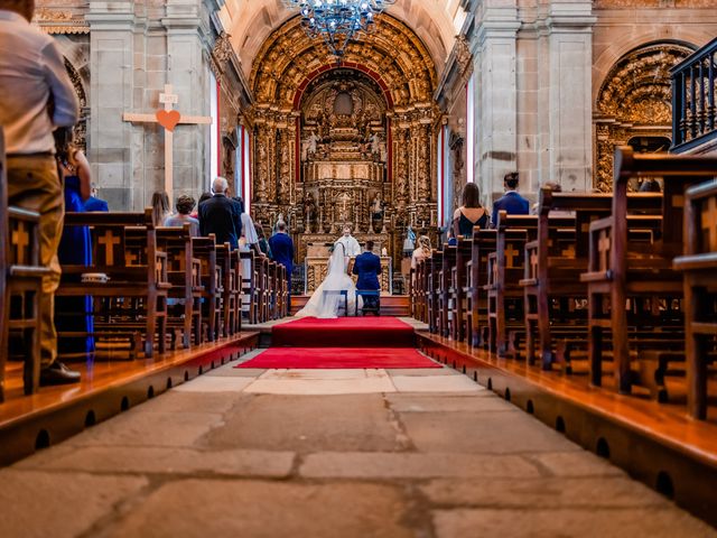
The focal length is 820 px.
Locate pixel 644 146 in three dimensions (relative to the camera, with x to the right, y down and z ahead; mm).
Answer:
(5294, -2269, 15203)

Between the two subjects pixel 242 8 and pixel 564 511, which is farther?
pixel 242 8

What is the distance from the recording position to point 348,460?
2.73 metres

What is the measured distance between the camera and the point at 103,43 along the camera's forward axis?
13.5 m

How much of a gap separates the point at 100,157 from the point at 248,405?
10.4m

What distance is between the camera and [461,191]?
59.1 ft

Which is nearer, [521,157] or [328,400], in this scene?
[328,400]

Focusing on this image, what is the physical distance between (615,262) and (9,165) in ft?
8.32

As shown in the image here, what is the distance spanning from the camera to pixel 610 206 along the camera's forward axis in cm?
434

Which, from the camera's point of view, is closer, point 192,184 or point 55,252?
point 55,252

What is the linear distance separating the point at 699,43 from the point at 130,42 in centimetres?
965

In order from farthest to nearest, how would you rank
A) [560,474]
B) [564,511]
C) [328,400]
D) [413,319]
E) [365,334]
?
[413,319] > [365,334] > [328,400] > [560,474] > [564,511]

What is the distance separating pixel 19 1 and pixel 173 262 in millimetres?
3802

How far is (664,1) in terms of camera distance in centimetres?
1412

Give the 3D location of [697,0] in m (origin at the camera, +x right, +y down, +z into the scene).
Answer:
(5.84, -4.62, 14.16)

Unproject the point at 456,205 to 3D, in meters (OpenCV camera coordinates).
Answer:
(2.23, -1.44, 18.69)

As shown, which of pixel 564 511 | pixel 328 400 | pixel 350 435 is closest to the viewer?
pixel 564 511

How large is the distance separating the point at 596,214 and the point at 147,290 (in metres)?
2.84

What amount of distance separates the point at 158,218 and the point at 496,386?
184 inches

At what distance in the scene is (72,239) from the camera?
210 inches

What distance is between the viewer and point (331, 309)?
13312mm

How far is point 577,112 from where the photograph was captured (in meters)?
13.7

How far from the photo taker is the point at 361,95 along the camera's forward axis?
22.9m
